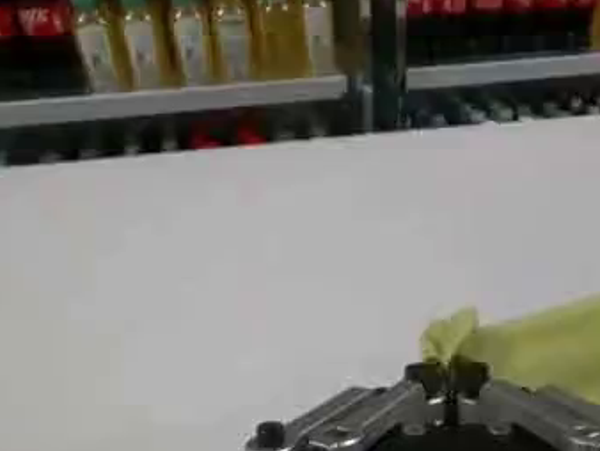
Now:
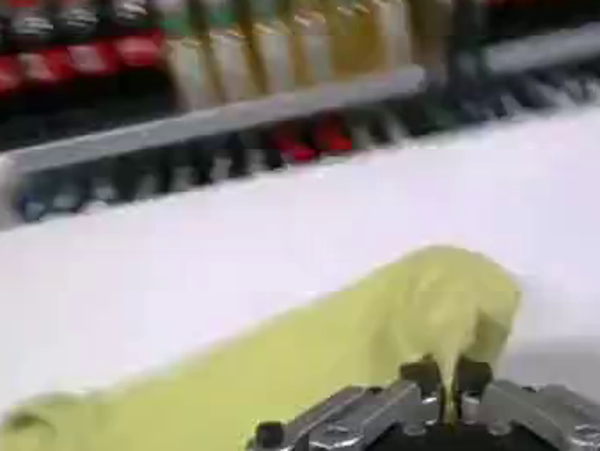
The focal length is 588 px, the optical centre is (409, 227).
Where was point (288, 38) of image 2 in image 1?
[205, 29]
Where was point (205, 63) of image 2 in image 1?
[113, 44]
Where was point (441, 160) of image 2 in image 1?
[295, 162]
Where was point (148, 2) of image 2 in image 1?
out of view
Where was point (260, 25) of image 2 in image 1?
[176, 13]
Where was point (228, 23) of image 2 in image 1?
[142, 6]
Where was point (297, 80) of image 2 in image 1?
[213, 75]
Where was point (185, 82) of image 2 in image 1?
[90, 62]
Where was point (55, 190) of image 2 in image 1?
out of view
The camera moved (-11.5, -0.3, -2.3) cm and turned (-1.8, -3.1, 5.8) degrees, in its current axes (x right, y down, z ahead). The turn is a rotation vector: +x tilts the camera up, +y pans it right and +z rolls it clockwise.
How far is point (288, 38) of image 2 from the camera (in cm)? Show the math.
Same point in image 1: (205, 29)
Lens distortion: small
Corrected for the turn = (205, 29) rotated by (1.8, 3.1, -5.8) degrees = (218, 32)
Parallax in x = 218 - 288 = -70 px
Pixels from centre = 218 - 409 = -191 px
Depth = (focal length * move right - pixels from centre * move ahead) / parallax = (588 * (-11.5) - (-191) * (-2.3)) / (-70) = (-6762 - 439.3) / (-70) = -7201.3 / (-70) = 102.9 cm
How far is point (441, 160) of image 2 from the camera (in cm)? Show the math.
Same point in image 1: (295, 162)
Lens distortion: small
Corrected for the turn = (295, 162) rotated by (1.8, 3.1, -5.8) degrees = (320, 154)
Parallax in x = 320 - 441 = -121 px
Pixels from centre = 320 - 409 = -89 px
Depth = (focal length * move right - pixels from centre * move ahead) / parallax = (588 * (-11.5) - (-89) * (-2.3)) / (-121) = (-6762 - 204.7) / (-121) = -6966.7 / (-121) = 57.6 cm
